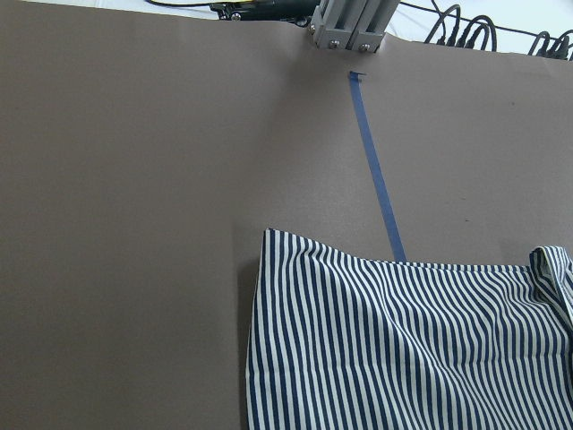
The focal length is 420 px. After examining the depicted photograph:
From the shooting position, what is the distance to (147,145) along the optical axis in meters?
0.31

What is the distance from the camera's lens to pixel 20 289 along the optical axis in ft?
0.81

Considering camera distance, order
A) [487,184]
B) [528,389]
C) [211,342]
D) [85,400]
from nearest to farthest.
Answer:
1. [85,400]
2. [211,342]
3. [528,389]
4. [487,184]

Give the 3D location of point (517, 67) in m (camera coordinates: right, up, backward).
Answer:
(0.264, 0.172, -0.475)

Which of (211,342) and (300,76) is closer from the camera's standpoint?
(211,342)

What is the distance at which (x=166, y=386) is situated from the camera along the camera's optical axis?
0.24 meters

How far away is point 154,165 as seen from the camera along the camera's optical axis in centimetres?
30.6

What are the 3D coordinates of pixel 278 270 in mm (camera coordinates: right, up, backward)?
(-5, -36, -282)

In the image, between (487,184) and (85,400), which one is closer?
(85,400)

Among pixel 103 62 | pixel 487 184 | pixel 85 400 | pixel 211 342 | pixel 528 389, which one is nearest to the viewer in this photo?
pixel 85 400

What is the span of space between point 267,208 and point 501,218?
21.1cm

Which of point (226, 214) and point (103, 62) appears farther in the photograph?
point (103, 62)

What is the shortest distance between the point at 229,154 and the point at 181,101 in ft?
0.20

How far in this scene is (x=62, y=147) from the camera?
0.29 metres

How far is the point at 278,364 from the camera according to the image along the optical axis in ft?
0.85

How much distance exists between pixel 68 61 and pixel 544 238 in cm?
42.8

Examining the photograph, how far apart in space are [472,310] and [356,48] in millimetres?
264

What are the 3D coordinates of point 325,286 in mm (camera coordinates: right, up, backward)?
(26, -47, -284)

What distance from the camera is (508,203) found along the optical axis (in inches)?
14.82

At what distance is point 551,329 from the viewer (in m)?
0.30

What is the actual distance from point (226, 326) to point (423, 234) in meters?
0.17

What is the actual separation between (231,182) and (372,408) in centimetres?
18.4

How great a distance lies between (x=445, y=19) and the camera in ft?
1.80
